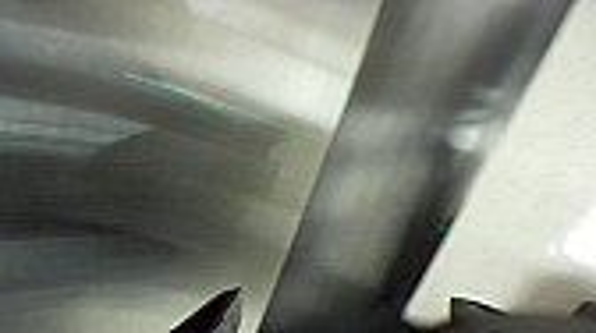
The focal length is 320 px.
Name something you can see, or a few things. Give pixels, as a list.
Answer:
- bar [381, 178]

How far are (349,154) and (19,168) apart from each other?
219 mm

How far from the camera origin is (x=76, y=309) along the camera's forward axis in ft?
0.69

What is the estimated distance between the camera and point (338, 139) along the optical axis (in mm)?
251

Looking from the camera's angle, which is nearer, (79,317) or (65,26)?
(65,26)

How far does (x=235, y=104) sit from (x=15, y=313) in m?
0.19

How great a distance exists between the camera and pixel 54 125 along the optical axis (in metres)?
0.17

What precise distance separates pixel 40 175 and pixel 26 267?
61mm

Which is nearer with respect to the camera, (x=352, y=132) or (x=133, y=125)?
(x=133, y=125)

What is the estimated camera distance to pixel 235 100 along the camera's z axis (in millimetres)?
195

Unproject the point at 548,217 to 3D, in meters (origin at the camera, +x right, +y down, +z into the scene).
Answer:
(0.515, 0.107, 0.656)

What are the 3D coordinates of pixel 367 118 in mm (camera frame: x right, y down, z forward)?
(60, -41, 276)

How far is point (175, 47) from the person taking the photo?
17.2 cm

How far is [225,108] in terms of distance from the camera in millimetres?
195

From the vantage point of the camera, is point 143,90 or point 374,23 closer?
point 143,90

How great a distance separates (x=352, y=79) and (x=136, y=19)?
0.14 meters

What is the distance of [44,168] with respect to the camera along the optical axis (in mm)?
173

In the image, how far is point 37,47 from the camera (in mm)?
151
